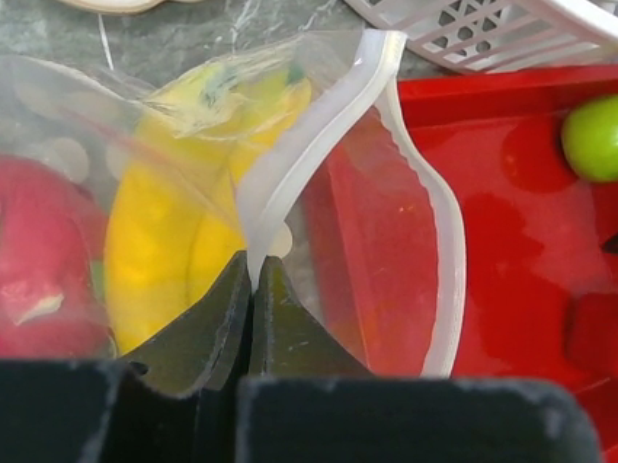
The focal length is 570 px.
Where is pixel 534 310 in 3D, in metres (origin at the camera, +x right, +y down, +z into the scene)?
(0.194, 0.068, 0.504)

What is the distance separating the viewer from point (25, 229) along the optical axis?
24.5cm

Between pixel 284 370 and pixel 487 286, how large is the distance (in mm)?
433

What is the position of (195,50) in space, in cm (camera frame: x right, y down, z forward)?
(-7.9, -12.6, 38.5)

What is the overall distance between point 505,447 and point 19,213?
10.11 inches

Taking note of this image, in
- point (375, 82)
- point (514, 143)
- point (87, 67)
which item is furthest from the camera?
point (514, 143)

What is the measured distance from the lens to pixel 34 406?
3.2 centimetres

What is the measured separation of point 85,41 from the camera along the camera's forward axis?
35.2cm

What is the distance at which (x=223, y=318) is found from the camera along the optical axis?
0.098 meters

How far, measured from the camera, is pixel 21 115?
0.323 m

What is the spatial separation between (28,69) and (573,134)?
432 millimetres

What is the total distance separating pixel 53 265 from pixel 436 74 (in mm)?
347

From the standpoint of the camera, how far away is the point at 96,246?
0.259 m

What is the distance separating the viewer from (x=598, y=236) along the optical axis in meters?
0.549

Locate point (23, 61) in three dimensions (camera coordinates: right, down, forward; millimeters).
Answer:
(-175, -104, 334)

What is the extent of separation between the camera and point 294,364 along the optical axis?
79 millimetres

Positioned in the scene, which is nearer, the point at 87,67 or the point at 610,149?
the point at 87,67

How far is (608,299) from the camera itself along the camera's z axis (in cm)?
51.2

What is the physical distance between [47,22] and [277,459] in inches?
14.92

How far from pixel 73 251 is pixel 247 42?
8.57 inches

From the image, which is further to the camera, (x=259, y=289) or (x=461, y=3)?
(x=461, y=3)

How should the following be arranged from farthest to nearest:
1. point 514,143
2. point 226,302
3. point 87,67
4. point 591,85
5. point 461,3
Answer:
point 514,143 → point 591,85 → point 461,3 → point 87,67 → point 226,302

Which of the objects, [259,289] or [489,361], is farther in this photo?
[489,361]
